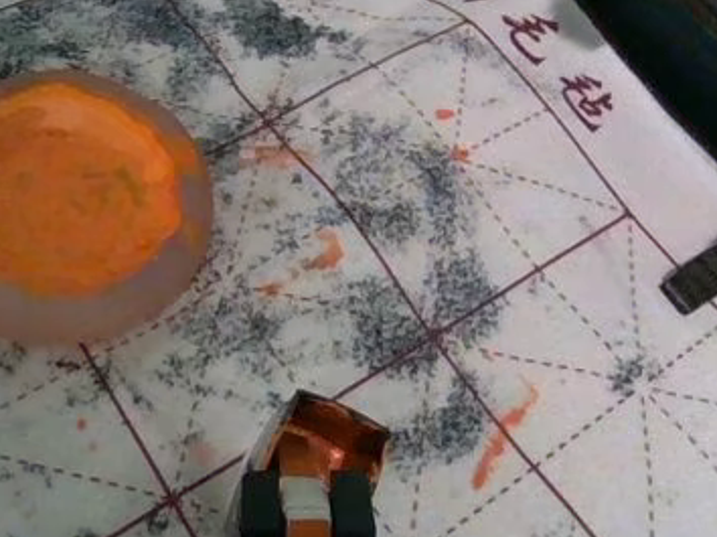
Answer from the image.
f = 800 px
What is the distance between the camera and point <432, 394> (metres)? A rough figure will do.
approximately 0.26 meters
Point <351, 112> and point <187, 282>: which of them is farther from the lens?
point <351, 112>
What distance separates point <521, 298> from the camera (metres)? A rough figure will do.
approximately 0.28 meters
